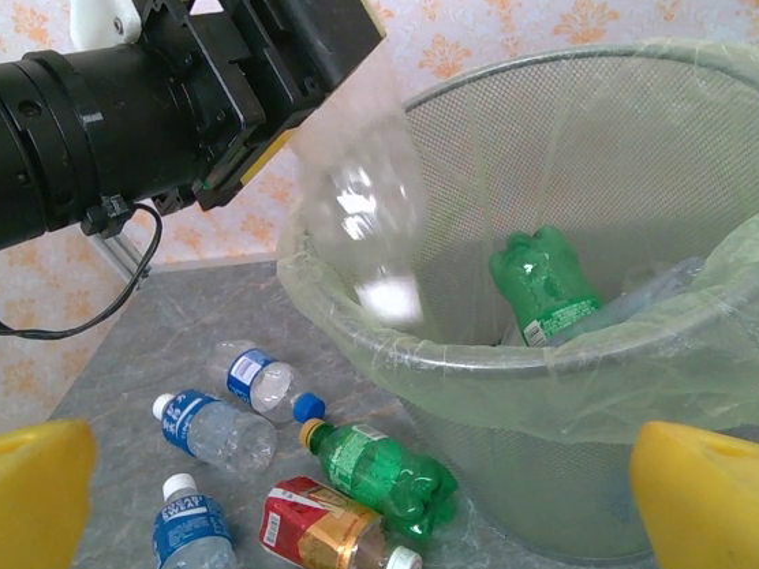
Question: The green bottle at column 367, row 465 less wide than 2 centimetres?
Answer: No

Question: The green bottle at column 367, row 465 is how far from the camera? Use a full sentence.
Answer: In this image, the depth of the green bottle at column 367, row 465 is roughly 44.0 centimetres.

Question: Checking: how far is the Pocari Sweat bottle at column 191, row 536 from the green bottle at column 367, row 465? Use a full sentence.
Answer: The Pocari Sweat bottle at column 191, row 536 and the green bottle at column 367, row 465 sit about 16.4 centimetres from each other.

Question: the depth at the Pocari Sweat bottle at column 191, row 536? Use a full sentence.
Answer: The distance from the camera to the Pocari Sweat bottle at column 191, row 536 is 45.0 centimetres.

